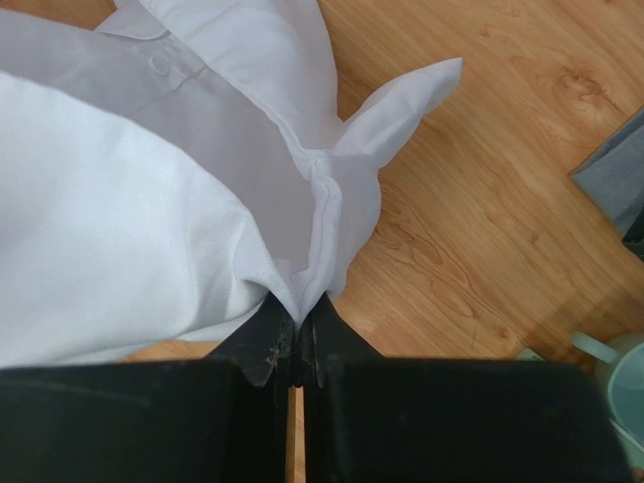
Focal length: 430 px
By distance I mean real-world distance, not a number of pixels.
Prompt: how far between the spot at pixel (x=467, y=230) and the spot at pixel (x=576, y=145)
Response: roughly 0.108 metres

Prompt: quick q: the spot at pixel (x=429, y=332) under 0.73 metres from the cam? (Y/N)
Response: Y

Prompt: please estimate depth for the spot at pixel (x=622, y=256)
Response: roughly 0.360 metres

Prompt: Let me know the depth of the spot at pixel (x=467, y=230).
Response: roughly 0.363 metres

